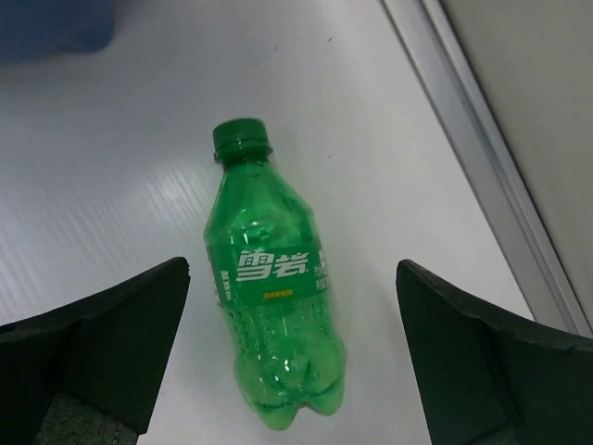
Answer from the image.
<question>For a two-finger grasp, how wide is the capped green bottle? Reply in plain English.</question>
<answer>Around 5.7 centimetres across.</answer>
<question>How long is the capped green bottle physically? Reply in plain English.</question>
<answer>Around 15.4 centimetres long.</answer>
